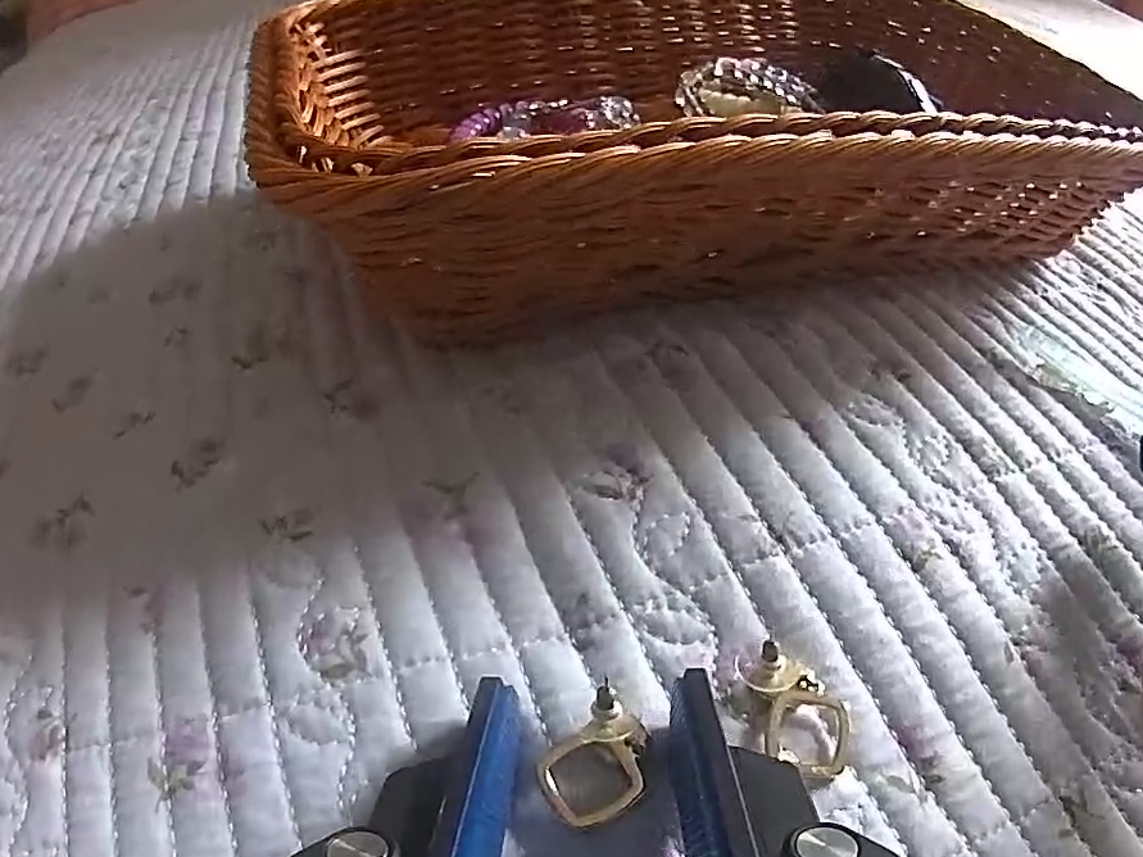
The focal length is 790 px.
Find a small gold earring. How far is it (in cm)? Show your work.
Pixel: (612, 733)
Edge pixels: (566, 737), (640, 796)
Span in the image = sqrt((640 - 566)^2 + (796 - 737)^2) = 95 px
Physical span: about 1.5 cm
Distance = focal length * physical span / span in the image = 790 * 1.5 / 95 = 12.5 cm
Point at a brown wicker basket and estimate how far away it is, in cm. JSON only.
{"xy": [476, 240], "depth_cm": 14.8}
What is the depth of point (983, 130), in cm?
16.3
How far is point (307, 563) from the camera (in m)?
0.147
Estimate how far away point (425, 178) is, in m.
0.126
